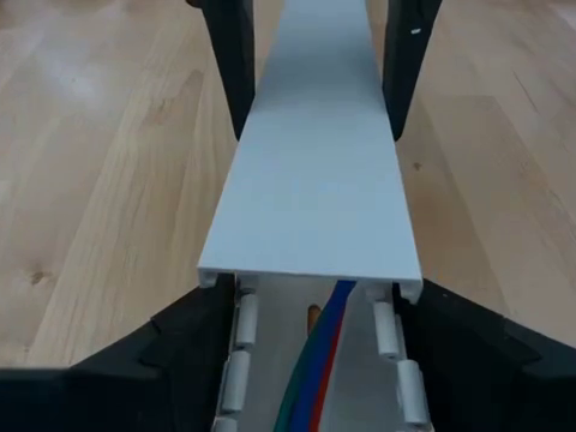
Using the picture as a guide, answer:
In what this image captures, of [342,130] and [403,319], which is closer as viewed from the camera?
[403,319]

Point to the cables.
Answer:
[318, 353]

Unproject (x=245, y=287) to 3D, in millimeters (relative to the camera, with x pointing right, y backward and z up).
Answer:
(-10, -95, -17)

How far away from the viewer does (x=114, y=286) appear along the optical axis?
0.486 feet

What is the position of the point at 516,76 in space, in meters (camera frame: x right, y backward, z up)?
(0.140, -0.239, 0.085)

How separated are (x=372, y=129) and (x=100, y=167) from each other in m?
0.14

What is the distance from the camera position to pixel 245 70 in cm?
13.6

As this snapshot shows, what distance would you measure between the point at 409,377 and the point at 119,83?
23.7 centimetres

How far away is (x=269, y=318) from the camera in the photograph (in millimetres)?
133

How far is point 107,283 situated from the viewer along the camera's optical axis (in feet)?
0.49

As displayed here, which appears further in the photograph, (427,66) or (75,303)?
(427,66)

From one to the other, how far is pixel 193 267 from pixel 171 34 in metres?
0.20

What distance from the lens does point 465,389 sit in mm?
73

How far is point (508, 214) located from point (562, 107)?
9.7cm

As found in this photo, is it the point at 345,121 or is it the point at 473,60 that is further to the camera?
the point at 473,60

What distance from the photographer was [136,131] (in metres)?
0.21

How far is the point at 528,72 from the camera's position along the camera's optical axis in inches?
9.50

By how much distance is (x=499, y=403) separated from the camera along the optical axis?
0.209 feet
